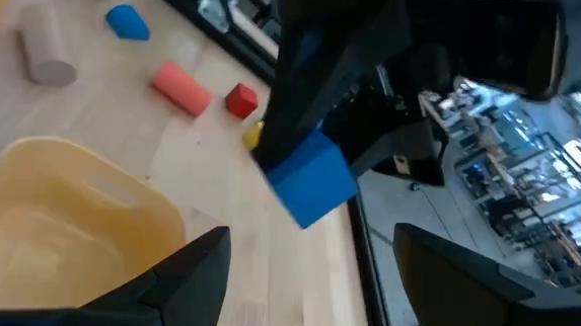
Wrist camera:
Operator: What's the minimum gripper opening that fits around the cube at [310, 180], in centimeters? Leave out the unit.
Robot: 2.9
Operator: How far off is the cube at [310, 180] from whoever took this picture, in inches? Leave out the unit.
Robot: 5.0
